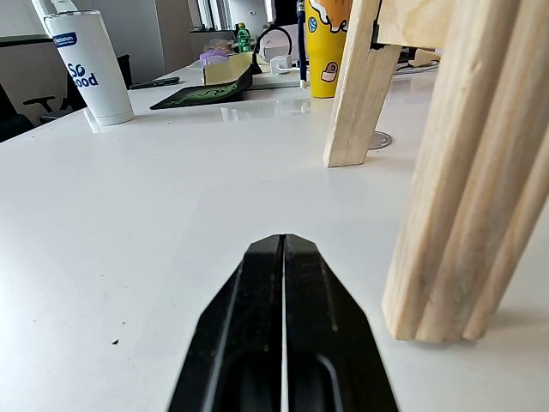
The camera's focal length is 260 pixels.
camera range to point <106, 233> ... 8 inches.
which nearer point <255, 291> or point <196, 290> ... Point <255, 291>.
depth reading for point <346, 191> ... 8 inches.
